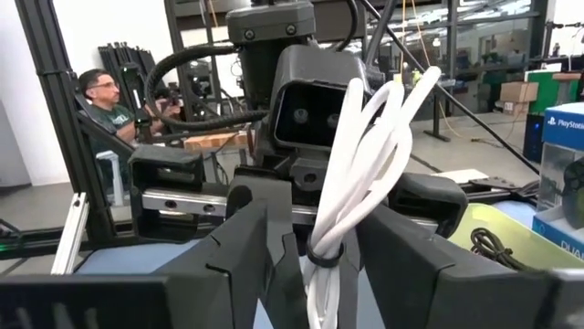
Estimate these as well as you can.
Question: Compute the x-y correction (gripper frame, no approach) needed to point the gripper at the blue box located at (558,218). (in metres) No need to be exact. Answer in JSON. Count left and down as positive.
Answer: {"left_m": -0.30, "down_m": 0.13}

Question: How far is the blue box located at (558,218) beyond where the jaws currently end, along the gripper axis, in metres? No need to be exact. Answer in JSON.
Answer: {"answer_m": 0.20}

